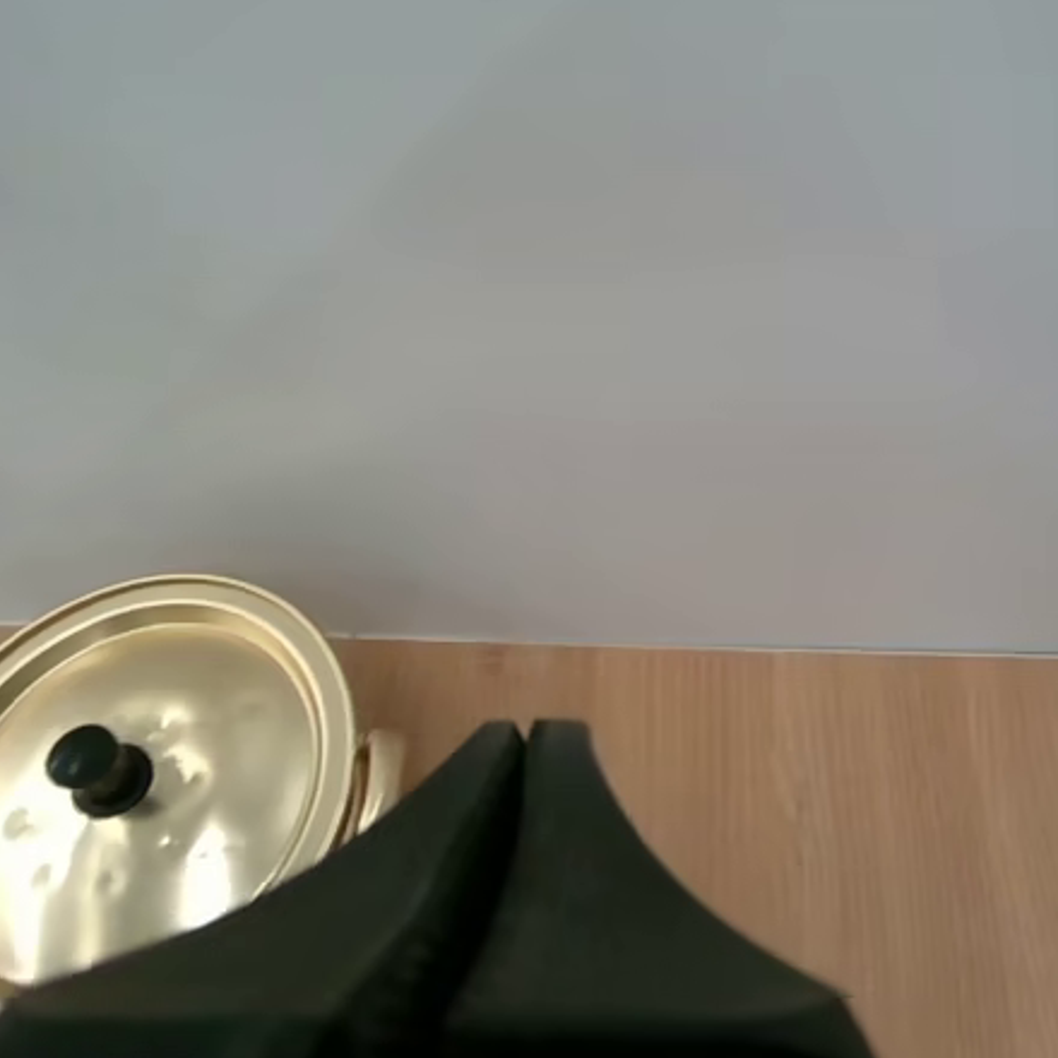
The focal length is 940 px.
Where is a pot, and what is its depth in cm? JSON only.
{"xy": [157, 756], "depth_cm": 34.0}
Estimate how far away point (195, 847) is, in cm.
31.9
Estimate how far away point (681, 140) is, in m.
0.242
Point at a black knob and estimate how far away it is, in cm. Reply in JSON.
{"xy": [109, 775], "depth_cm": 31.2}
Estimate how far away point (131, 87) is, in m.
0.241
